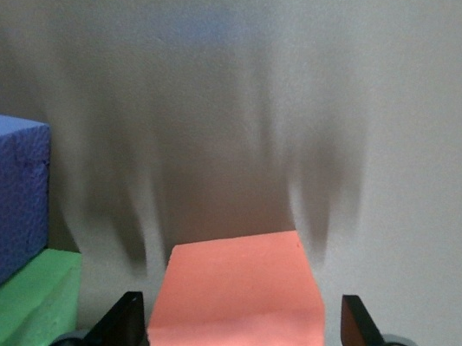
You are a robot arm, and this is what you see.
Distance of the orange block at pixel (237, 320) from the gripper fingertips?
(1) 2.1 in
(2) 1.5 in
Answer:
(1) 2.1 in
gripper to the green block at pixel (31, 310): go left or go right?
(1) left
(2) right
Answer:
(1) left
